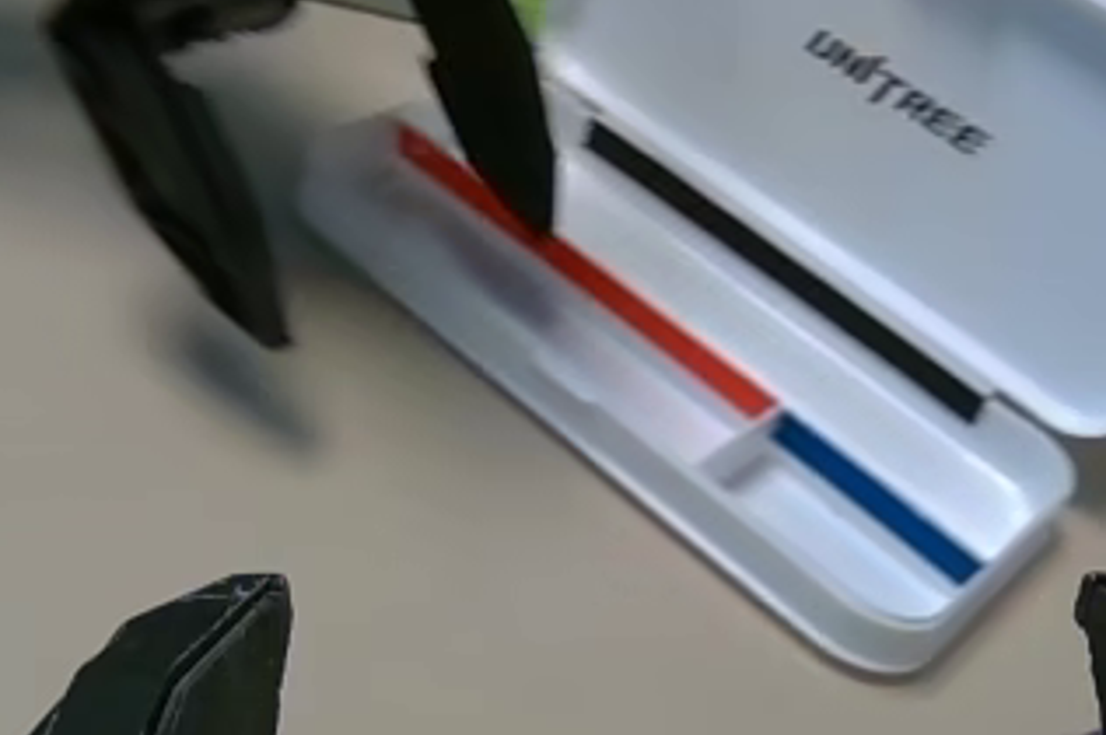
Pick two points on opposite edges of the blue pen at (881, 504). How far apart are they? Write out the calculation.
Physical size ≈ 5.7 cm
Opposite edges: (779, 423), (971, 575)
Apparent size = sqrt((971 - 779)^2 + (575 - 423)^2) = 245 px
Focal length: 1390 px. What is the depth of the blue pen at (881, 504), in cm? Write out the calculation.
Depth = focal length * physical size / apparent size = 1390 * 5.7 / 245 = 32.3 cm
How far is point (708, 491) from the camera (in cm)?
30.3
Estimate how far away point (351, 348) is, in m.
0.32
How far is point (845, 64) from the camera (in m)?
0.32
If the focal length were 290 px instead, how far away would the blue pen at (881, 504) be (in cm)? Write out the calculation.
Depth = focal length * physical size / apparent size = 290 * 5.7 / 245 = 6.7 cm
